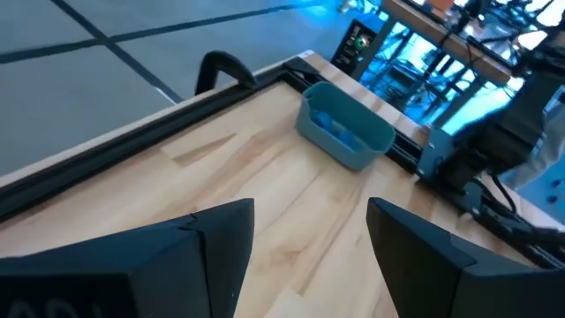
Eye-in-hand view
Estimate the camera's range to the surface at x=329, y=55. Don't use digits. nine feet
What is the depth value of the surface at x=297, y=20? Don't use digits. ten feet
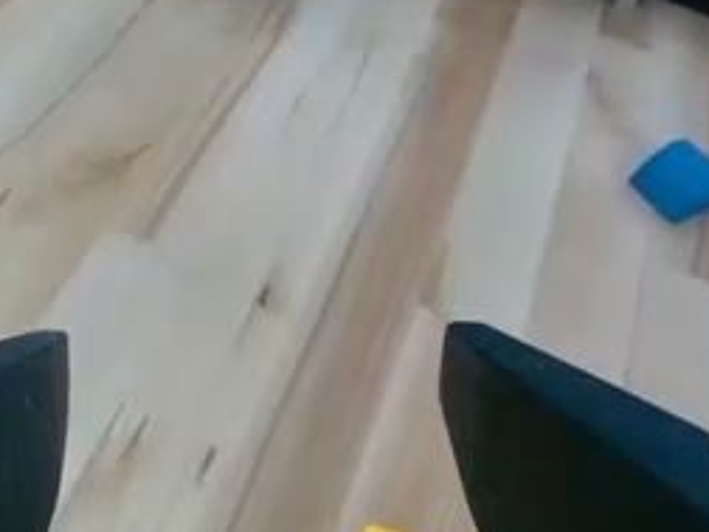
What is the depth value of the surface at x=105, y=474? Don't use digits. one foot
